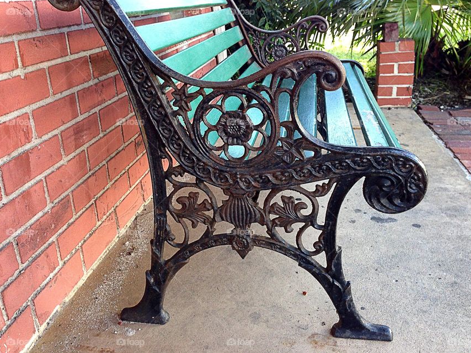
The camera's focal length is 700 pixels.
How far apart are the cast iron foot located at [362, 331] and the red brick located at [30, 280] in real space, point to point?

0.68 metres

Is pixel [44, 111] out past 3 metres from the camera?

no

Depth of the bench backrest located at [187, 26] from the viewer?

1.66 metres

what depth is the wooden bench located at [242, 132] at

1.33 metres

Checking: how far is the red brick located at [30, 280] from my camera right now?

1.40 metres

In this picture, how far from the camera is the bench leg located at [340, 283]?

1.41 metres

Using depth, how far is the bench backrest located at [187, 26] from the wooden bench located at [242, 132]?

0.44 metres

Depth to pixel [58, 266], please.

1.50 metres

